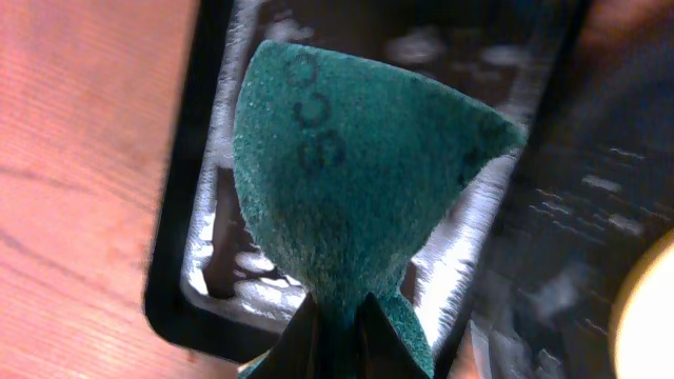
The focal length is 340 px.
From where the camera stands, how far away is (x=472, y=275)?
21.1 centimetres

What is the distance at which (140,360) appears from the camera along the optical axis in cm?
25.6

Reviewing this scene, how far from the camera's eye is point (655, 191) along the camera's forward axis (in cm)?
19.4

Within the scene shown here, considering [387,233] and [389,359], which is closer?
[389,359]

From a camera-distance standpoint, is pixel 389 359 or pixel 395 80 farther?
pixel 395 80

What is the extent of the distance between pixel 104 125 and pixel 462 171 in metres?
0.234

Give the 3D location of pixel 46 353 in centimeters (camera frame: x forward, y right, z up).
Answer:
(26.2, -22.7, -12.6)

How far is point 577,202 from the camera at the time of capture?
7.85 inches

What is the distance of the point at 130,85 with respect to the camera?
8.60 inches

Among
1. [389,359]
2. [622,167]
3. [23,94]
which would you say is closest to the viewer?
[389,359]

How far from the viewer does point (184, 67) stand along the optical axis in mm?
214

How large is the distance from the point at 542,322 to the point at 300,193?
0.206m

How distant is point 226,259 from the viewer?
22.8cm

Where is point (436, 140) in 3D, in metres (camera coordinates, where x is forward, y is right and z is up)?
(0.087, 0.025, 0.013)

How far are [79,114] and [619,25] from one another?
1.078 ft

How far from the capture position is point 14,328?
10.27 inches

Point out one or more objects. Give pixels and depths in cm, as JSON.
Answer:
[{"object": "rectangular black tray", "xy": [190, 305], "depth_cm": 22.8}, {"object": "green scouring sponge", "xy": [348, 190], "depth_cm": 8.2}]

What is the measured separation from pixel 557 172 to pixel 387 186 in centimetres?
16.1
